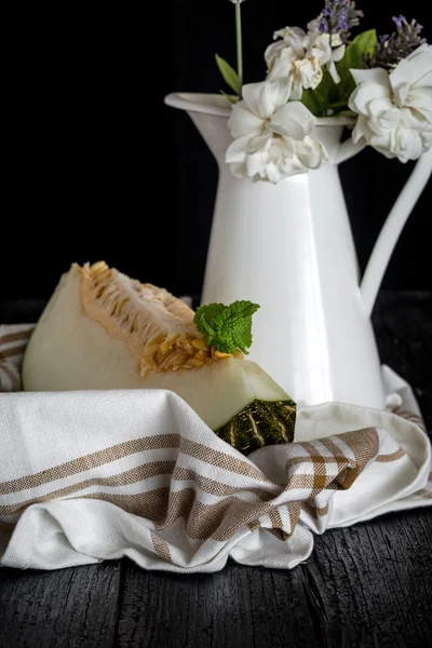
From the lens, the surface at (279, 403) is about 96.9 cm away.
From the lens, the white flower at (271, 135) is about 102.1 cm away.
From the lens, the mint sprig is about 99.2 cm away.
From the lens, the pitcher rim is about 105.2 cm away.
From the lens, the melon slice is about 104.0 cm away.
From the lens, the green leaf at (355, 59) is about 107.8 cm away.
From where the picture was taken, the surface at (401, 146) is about 102.9 cm away.
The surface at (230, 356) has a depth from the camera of 99.7 cm.
